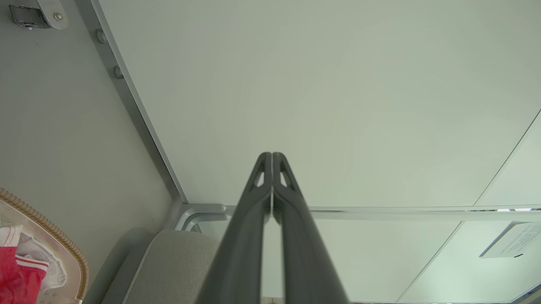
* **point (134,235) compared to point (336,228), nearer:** Point (134,235)
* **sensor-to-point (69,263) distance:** 35.6 centimeters
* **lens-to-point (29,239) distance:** 31.1 centimeters
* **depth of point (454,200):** 78.1 centimeters
